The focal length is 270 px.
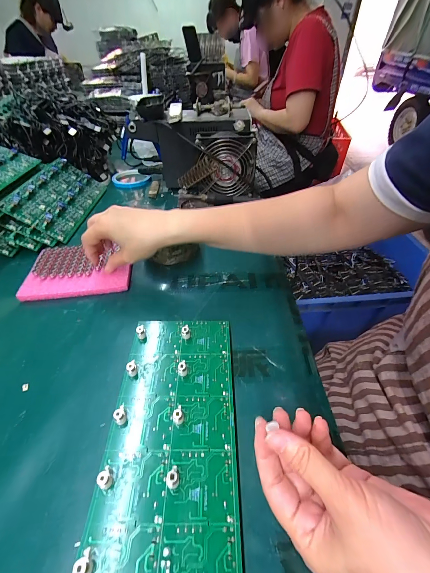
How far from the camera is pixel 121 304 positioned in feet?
1.172

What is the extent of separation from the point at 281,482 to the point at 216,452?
0.060 metres

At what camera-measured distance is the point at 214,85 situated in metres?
1.317

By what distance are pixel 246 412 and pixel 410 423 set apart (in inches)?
6.03

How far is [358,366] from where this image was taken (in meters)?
0.331

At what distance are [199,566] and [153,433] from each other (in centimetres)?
9.1

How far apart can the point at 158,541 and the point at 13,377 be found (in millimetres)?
215

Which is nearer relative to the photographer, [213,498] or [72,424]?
[213,498]

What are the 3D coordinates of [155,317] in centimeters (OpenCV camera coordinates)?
(-7.6, 4.0, 33.5)

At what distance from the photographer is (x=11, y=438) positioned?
23.6cm

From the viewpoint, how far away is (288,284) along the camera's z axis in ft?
1.272

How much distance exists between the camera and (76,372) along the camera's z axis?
28.4cm

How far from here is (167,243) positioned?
325 mm

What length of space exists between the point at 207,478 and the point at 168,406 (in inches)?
2.65

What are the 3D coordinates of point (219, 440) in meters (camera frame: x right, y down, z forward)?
(0.004, 0.132, 0.227)

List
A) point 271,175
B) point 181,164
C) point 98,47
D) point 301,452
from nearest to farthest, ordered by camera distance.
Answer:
point 301,452, point 181,164, point 271,175, point 98,47

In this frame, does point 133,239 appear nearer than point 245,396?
No

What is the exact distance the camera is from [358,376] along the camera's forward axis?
32.2 cm

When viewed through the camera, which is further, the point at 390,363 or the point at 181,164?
the point at 181,164

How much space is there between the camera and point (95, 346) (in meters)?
0.308

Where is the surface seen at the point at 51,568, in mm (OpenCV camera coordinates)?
(-109, 189, 178)

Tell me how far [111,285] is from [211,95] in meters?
1.311

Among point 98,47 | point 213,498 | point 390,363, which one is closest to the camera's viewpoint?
point 213,498
